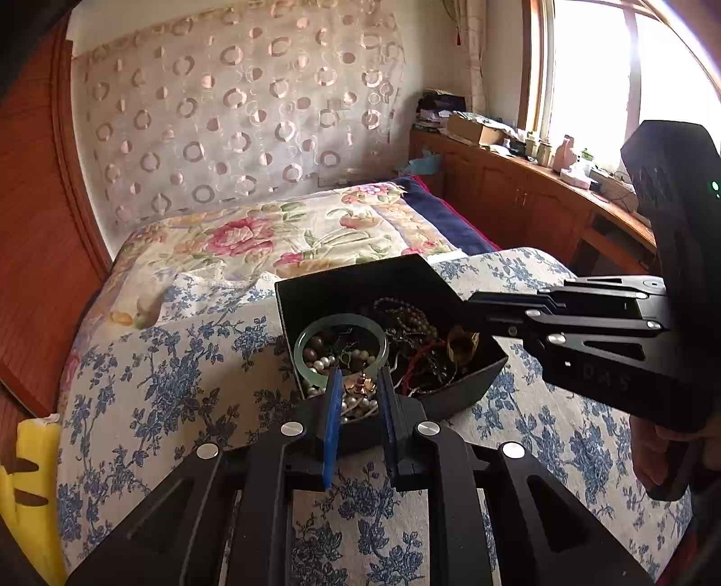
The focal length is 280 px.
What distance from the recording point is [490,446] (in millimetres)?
168

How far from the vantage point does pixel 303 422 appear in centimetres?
8.5

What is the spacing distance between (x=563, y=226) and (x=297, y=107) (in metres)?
1.75

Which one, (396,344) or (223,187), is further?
(223,187)

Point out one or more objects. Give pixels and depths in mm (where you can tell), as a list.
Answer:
- matt black cardboard-looking box [469, 388]: 162 mm
- tiny flower charm [358, 384]
- ring [462, 345]

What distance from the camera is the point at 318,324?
22.6cm

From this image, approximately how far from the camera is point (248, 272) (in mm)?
796

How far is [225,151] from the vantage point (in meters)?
1.49

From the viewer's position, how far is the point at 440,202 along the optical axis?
1.19 metres

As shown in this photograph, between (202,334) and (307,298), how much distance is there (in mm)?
118

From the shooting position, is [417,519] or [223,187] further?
[223,187]

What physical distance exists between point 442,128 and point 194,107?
1697mm

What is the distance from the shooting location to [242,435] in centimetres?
17.4

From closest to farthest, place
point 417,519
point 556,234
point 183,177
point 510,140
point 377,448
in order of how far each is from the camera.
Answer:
point 417,519 < point 377,448 < point 556,234 < point 510,140 < point 183,177

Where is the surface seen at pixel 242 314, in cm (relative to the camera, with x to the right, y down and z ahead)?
(-12.0, 0.7, 26.4)

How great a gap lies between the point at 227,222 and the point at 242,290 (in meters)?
0.55

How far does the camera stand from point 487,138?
1.32 metres

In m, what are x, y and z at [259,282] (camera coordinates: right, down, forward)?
(-0.259, -0.062, 0.678)
